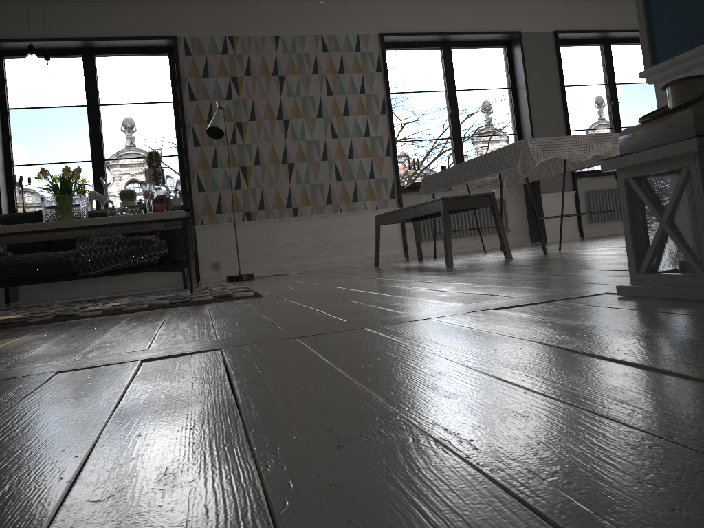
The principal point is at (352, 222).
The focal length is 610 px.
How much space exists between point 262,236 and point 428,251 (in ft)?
6.70

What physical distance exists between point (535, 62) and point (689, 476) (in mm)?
7723

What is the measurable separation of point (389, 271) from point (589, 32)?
533cm

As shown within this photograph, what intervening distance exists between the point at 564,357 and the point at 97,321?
210cm

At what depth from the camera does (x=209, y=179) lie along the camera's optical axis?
645 centimetres

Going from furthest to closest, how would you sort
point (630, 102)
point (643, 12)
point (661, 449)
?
1. point (630, 102)
2. point (643, 12)
3. point (661, 449)

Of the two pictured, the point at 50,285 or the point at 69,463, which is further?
the point at 50,285

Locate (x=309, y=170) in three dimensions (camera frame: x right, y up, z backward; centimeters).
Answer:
(-48, 57, -673)

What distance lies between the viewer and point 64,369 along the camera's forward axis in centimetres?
122

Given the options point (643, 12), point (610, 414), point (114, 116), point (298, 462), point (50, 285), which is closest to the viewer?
point (298, 462)

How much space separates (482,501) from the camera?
41 centimetres

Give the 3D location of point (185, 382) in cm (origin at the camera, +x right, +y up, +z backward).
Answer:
(-27, -26, -97)

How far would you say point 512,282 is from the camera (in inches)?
85.0

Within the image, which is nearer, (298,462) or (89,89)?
(298,462)

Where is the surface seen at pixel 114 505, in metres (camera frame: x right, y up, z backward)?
(-0.19, -0.22, -0.48)

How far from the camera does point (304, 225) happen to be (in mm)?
6671

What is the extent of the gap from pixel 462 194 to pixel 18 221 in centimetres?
480

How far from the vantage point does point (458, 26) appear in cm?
731

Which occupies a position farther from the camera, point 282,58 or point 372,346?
point 282,58

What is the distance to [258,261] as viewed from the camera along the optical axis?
651 cm

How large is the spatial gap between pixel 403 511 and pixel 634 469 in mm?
171

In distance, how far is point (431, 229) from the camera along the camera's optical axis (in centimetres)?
731

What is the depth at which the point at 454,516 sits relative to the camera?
1.29 ft
